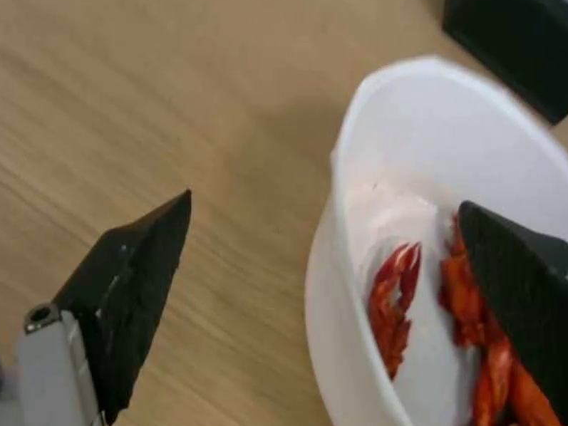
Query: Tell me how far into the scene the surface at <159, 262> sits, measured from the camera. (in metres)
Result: 0.105 metres
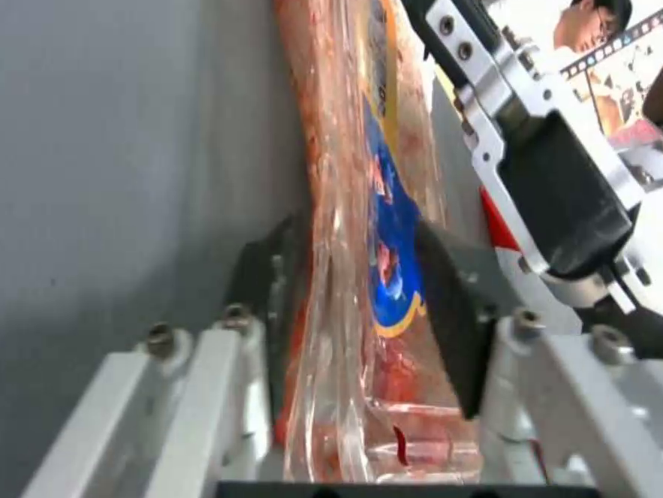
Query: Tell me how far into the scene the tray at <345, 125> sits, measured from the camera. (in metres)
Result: 0.127 metres
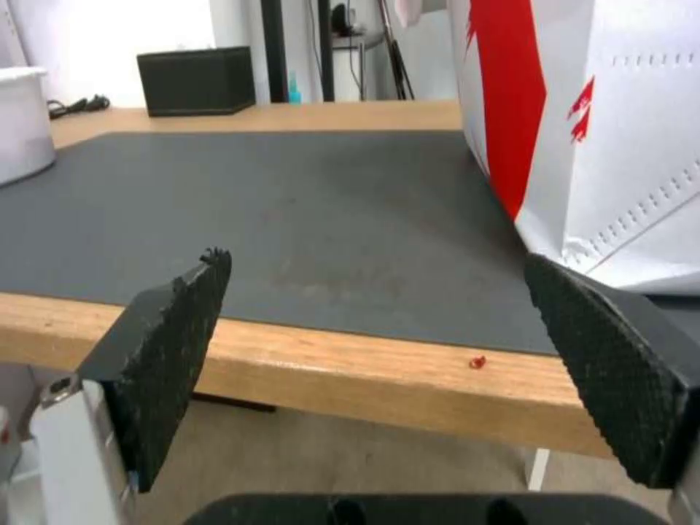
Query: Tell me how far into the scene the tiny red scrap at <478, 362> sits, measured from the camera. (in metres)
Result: 0.182 metres
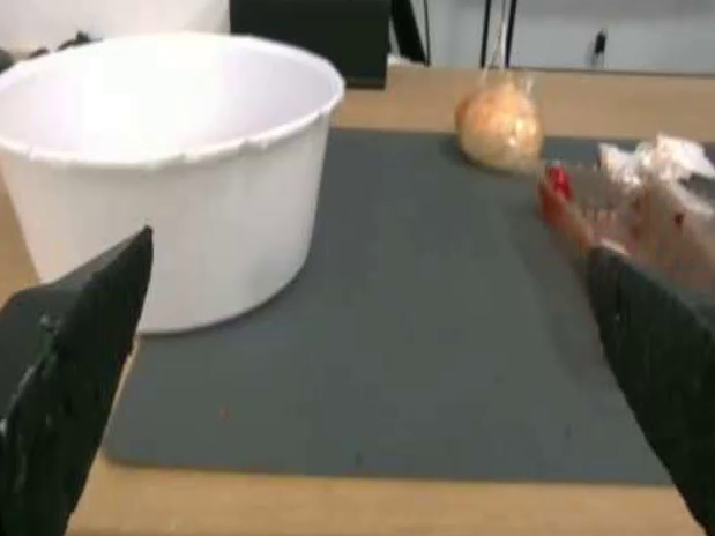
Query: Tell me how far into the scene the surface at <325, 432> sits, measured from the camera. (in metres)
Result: 0.281 metres
